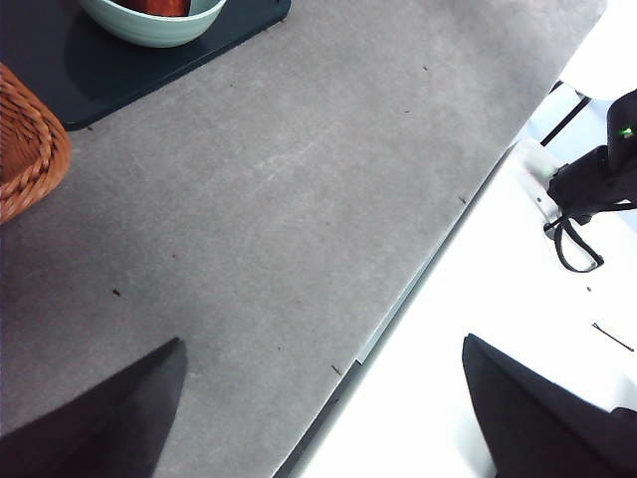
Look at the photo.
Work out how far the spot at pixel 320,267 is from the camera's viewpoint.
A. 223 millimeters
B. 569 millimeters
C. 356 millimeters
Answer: C.
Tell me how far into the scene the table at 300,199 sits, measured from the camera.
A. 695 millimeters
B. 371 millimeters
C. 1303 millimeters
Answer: B.
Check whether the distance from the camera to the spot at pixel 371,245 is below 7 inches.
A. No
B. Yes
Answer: A.
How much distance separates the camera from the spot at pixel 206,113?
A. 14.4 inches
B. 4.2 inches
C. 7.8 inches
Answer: A.
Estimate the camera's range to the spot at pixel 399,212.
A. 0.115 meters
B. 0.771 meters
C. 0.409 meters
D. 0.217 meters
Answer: C.
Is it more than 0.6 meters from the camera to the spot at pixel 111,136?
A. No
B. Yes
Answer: A.
